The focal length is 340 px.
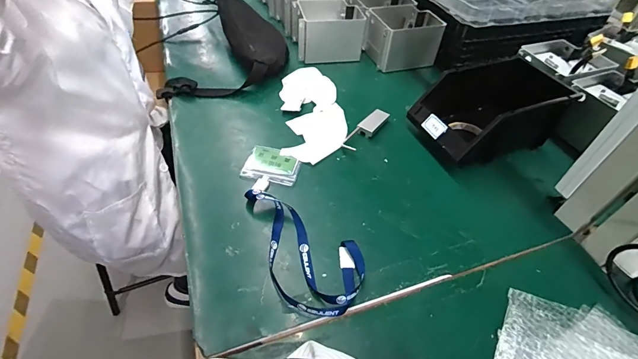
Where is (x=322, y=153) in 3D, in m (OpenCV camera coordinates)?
(0.006, -0.049, 0.637)

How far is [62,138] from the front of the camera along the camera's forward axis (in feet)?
1.973

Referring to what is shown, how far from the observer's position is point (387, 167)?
0.625 m

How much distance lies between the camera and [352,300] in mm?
445

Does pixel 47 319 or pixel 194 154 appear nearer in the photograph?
pixel 194 154

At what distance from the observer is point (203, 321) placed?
41.8 cm

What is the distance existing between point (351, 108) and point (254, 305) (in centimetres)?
45.4

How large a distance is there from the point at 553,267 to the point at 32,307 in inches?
54.55

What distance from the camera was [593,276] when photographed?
497 millimetres

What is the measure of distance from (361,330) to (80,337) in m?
1.029

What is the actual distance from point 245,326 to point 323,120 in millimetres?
422

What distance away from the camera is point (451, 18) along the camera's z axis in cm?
80.8

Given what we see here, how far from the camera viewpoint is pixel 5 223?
4.123ft

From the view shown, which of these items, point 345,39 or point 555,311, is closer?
point 555,311

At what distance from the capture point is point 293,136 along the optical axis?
668 millimetres

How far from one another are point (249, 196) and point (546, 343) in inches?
17.22

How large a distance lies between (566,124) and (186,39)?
899 mm

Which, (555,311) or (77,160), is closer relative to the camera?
(555,311)

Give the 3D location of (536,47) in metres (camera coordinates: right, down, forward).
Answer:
(0.502, -0.304, 0.782)

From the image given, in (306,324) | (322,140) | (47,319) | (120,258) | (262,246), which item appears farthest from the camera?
(47,319)

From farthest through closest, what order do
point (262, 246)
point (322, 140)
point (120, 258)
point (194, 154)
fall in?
point (120, 258) → point (322, 140) → point (194, 154) → point (262, 246)

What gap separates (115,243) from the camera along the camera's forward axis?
745 mm

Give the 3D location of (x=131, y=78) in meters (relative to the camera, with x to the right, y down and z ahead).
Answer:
(-0.378, -0.203, 0.684)
